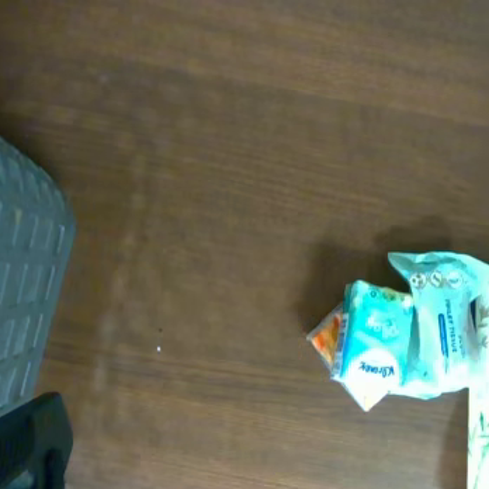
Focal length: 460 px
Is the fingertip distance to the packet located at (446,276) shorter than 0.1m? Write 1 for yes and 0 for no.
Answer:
0
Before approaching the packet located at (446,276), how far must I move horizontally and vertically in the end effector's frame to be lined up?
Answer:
right by 0.115m, down by 0.099m
